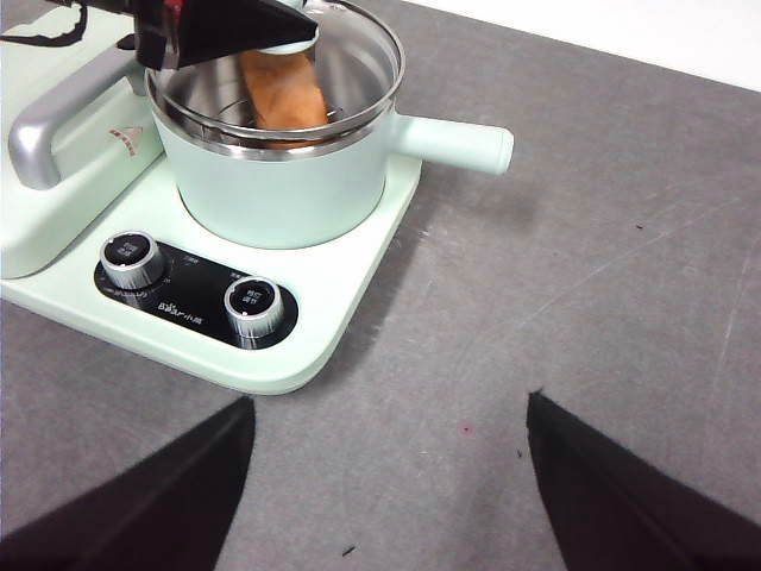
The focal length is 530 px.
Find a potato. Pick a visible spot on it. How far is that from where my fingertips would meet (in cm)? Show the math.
Where the fingertips would meet: pixel (394, 412), depth ≈ 12.3 cm
Potato: pixel (283, 89), depth ≈ 33.6 cm
Ahead = object depth - fingertip depth = 33.6 - 12.3 = 21.3 cm
Right of the fingertips ≈ -6.7 cm
Down from the fingertips ≈ -15.1 cm
Straight-line distance = √(ahead² + right² + down²) = √(21.3² + (-6.7)² + (-15.1)²) = 27.0 cm
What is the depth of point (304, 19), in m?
0.309
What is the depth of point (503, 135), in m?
0.355
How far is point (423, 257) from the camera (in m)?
0.442
